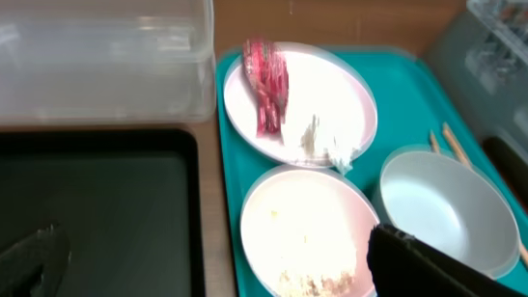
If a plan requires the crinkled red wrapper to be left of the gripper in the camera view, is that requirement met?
no

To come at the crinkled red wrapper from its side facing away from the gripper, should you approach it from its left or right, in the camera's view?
right

